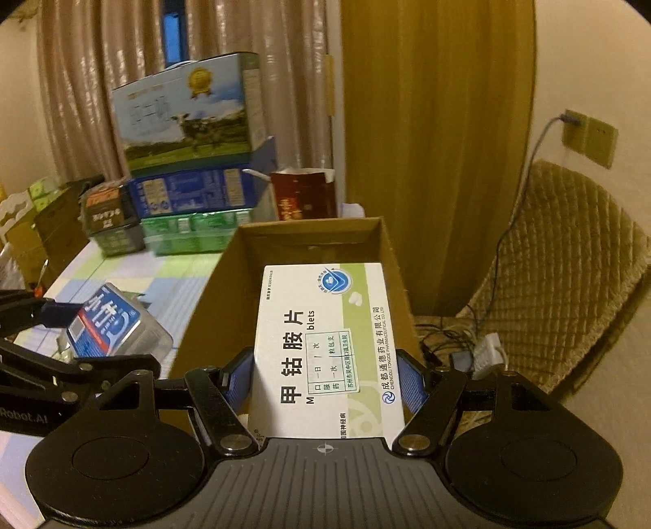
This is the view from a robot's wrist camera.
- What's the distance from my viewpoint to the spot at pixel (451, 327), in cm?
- 82.5 cm
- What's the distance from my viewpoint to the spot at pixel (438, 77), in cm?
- 54.9 cm
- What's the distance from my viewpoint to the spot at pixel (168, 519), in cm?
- 3.3 cm
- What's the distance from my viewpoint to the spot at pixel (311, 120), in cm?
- 135.2 cm
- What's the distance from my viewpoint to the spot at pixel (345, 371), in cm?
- 12.8 cm
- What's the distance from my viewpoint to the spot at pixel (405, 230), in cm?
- 80.7 cm
